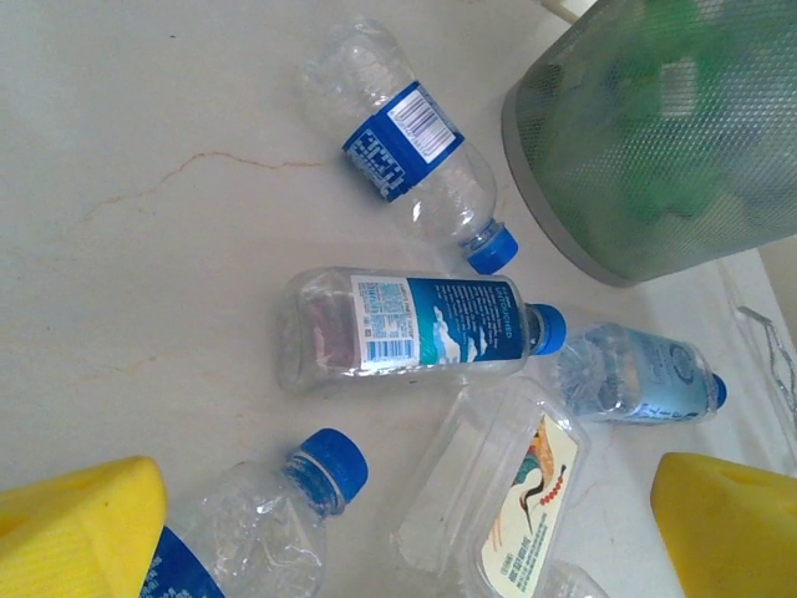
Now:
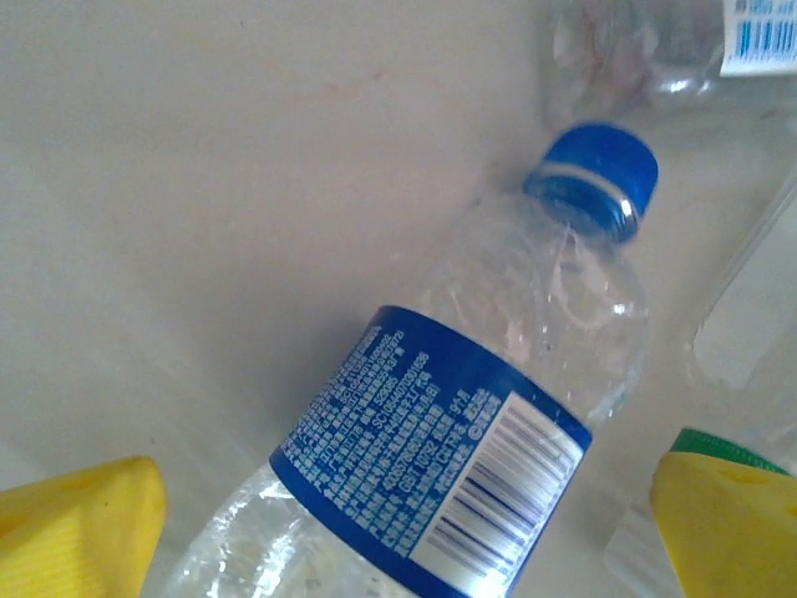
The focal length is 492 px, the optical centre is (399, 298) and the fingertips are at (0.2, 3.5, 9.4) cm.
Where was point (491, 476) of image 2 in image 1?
out of view
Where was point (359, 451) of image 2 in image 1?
out of view
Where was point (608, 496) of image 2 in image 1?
out of view
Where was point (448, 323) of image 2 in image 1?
[186, 538]
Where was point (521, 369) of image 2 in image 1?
[218, 583]
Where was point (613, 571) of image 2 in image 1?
out of view
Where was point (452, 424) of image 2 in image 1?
out of view
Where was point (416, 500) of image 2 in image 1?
out of view
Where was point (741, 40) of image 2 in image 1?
[370, 351]
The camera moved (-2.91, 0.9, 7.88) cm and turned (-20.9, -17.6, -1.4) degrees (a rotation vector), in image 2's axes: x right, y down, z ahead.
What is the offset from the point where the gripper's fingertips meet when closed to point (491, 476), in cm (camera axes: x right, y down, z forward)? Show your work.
Match in image 1: out of view, so can't triangulate
Estimated depth ≈ 8.4 cm
Right of the camera = (x - centre x) · depth / focal length = (491 - 399) · 8.4 / 492 = 1.6 cm
Down from the camera = (y - centre y) · depth / focal length = (476 - 298) · 8.4 / 492 = 3.0 cm
Offset = (right, down, depth) - fingertips = (1.6, 3.0, 8.4) - (0.2, 3.5, 9.4) = (1.4, -0.5, -1.0) cm
Would the fingertips close on that exact spot? yes
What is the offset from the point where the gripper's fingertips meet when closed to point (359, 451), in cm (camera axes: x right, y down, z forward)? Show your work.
Match in image 1: out of view, so can't triangulate
Estimated depth ≈ 8.3 cm
Right of the camera = (x - centre x) · depth / focal length = (359 - 399) · 8.3 / 492 = -0.7 cm
Down from the camera = (y - centre y) · depth / focal length = (451 - 298) · 8.3 / 492 = 2.6 cm
Offset = (right, down, depth) - fingertips = (-0.7, 2.6, 8.3) - (0.2, 3.5, 9.4) = (-0.9, -0.9, -1.1) cm
Would the fingertips close on that exact spot? maybe
